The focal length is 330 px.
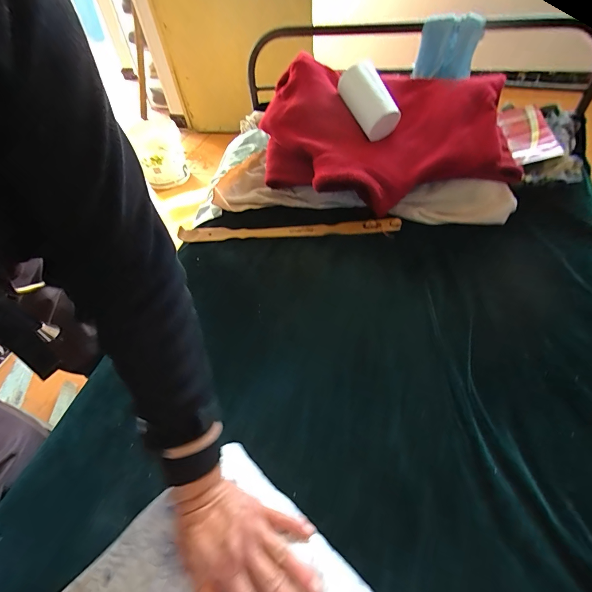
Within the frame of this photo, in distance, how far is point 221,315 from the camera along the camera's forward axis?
0.60 meters

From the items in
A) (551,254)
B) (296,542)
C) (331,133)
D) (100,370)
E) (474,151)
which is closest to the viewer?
(296,542)

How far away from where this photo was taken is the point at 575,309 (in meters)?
0.51

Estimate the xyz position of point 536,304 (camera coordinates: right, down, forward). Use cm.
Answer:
(39.1, 1.3, 53.1)

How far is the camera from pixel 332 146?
27.19 inches

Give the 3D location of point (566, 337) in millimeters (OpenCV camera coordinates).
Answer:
(408, 63, 493)

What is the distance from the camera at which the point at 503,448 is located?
0.42m

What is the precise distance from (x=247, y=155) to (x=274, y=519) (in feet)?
2.59

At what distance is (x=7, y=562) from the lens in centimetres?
37.1

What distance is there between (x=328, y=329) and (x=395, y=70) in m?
0.70

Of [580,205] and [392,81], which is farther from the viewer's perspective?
[392,81]

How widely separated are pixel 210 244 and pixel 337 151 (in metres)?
0.33

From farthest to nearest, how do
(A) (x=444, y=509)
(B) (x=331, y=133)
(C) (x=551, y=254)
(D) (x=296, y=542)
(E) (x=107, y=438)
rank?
1. (B) (x=331, y=133)
2. (C) (x=551, y=254)
3. (E) (x=107, y=438)
4. (A) (x=444, y=509)
5. (D) (x=296, y=542)

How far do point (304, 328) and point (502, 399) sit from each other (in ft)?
1.04

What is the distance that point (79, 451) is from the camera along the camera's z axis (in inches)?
18.21

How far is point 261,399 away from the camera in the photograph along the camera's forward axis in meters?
0.52

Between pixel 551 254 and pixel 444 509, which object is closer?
pixel 444 509

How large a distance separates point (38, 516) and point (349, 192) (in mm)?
745

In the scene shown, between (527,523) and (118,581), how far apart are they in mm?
437

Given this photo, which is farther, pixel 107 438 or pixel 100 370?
pixel 100 370

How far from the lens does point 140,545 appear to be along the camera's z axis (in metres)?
0.33

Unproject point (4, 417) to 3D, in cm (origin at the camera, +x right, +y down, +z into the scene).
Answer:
(-41.9, 17.4, 47.0)

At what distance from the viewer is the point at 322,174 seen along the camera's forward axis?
69.0cm
